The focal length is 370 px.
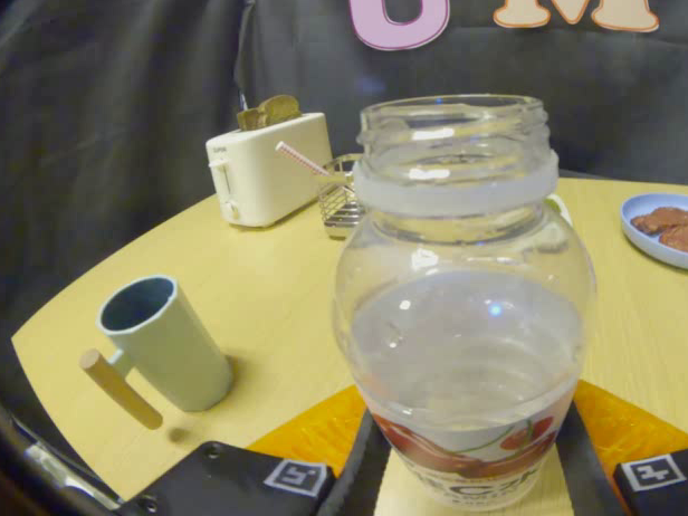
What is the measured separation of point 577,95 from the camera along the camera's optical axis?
544mm

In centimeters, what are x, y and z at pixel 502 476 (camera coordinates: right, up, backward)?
(4.3, -8.5, -9.3)

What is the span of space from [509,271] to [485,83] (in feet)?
2.47

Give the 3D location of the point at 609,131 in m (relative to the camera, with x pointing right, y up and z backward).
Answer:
(0.506, 0.295, -0.543)

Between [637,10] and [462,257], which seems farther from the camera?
[637,10]

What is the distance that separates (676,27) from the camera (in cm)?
33.1

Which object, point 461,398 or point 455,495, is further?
point 455,495

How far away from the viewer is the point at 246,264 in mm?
497

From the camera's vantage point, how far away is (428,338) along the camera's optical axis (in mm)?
74

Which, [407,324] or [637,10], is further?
[637,10]

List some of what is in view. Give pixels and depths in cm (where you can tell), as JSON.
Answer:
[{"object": "small wire basket", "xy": [338, 201]}, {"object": "bottle", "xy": [462, 299], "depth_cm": 7.1}, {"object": "orange coaster", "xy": [632, 431], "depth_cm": 7.5}]

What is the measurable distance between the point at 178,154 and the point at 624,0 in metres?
1.16

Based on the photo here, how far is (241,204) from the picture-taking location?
0.57 metres

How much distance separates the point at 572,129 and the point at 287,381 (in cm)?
71.7

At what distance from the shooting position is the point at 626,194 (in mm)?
436

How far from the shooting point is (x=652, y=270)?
0.891 feet

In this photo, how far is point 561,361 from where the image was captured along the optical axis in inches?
2.72

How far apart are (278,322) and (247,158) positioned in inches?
12.02
